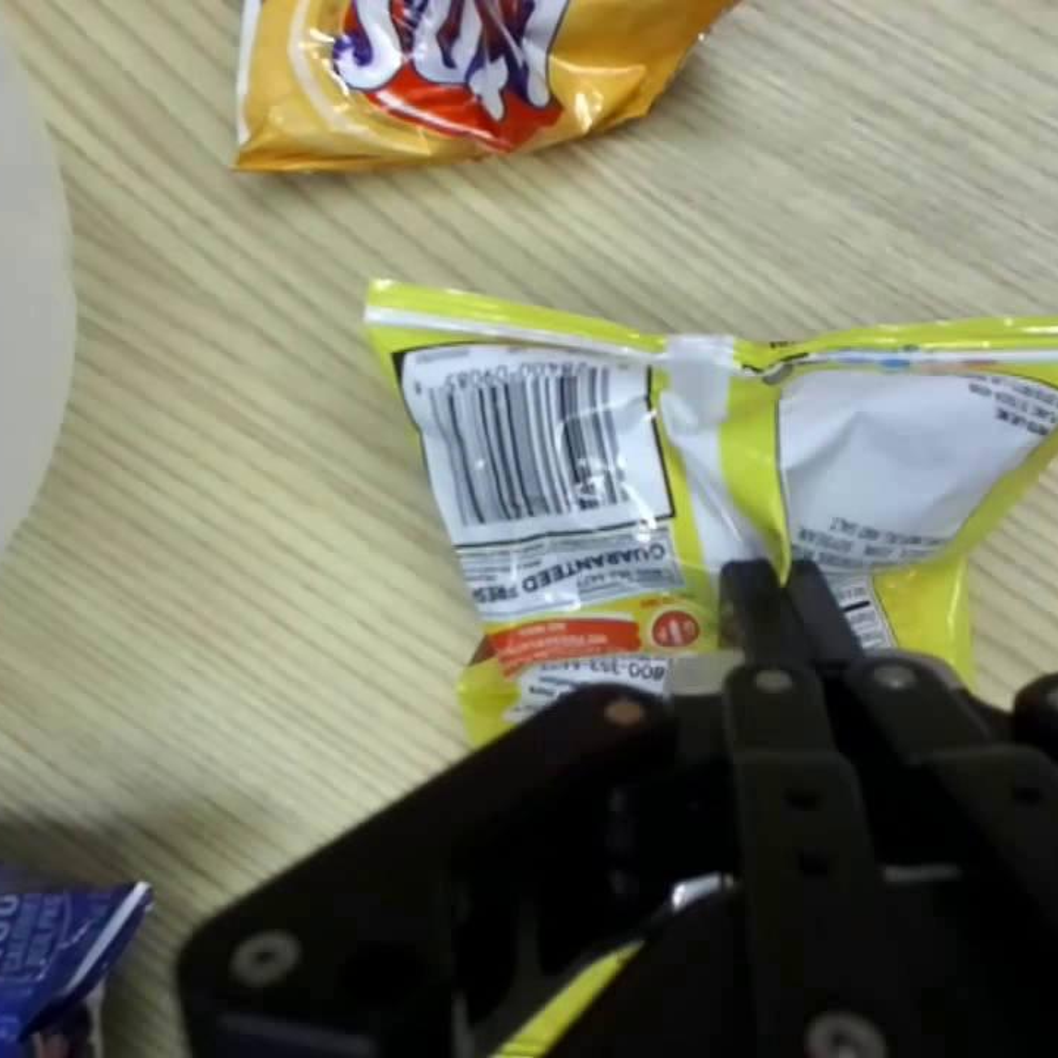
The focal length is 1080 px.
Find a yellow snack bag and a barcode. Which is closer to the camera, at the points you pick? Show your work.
Yellow snack bag: pixel (382, 83), depth ≈ 21.1 cm
Barcode: pixel (526, 428), depth ≈ 17.3 cm
Depths: 17.3 < 21.1
Closer to the camera: barcode
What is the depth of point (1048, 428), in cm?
16.0
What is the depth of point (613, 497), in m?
0.17
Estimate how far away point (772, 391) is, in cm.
16.4
